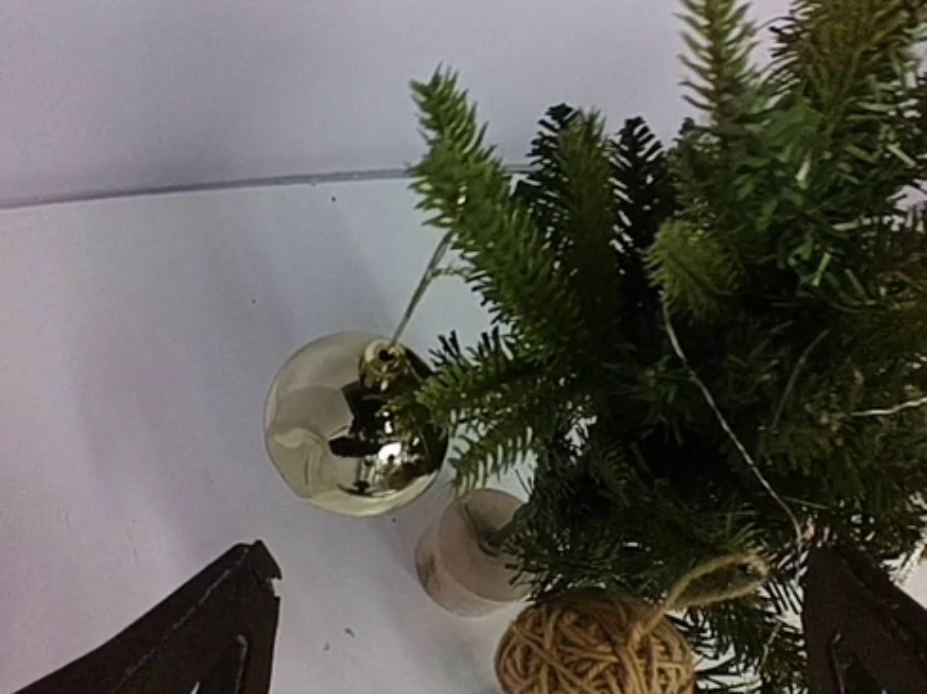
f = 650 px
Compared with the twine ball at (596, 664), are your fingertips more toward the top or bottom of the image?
top
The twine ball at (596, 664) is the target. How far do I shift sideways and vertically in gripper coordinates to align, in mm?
14 mm right, 68 mm down
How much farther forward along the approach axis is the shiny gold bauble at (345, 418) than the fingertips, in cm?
7.1 cm
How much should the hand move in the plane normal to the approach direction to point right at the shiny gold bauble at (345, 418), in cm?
5.5 cm left, 2.4 cm down
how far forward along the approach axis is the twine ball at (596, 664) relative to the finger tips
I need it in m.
0.023 m
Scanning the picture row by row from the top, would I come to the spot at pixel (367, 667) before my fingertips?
no
